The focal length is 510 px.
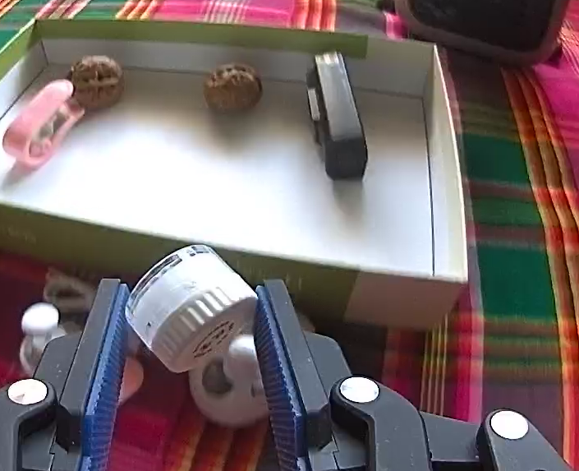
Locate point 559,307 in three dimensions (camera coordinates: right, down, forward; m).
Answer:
(0.117, 0.034, 0.194)

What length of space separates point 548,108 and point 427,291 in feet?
0.61

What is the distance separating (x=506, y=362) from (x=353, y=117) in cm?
12.2

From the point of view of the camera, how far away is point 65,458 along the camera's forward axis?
6.8 cm

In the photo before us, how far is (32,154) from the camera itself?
222mm

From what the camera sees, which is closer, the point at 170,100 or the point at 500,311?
the point at 500,311

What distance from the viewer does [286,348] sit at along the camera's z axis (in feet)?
0.31

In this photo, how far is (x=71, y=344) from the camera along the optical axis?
9.1 cm

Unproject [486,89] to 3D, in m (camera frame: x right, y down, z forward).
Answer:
(0.125, -0.084, 0.287)

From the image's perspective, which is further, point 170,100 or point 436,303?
point 170,100

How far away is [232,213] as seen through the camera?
0.712ft

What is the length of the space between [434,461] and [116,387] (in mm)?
63

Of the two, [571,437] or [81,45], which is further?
[81,45]

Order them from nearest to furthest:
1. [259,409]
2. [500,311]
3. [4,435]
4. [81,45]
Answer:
1. [4,435]
2. [259,409]
3. [500,311]
4. [81,45]

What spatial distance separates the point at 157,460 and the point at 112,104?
0.19 meters

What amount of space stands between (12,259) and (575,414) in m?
0.24

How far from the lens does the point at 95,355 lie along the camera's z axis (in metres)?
0.09

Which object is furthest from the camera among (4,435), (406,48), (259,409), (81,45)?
(81,45)

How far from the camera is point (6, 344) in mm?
172

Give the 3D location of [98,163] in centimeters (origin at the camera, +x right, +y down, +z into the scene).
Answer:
(-9.2, -3.4, 23.2)

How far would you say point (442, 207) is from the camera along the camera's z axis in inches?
8.24

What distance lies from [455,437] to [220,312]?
55 mm

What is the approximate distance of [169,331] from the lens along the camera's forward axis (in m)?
0.10
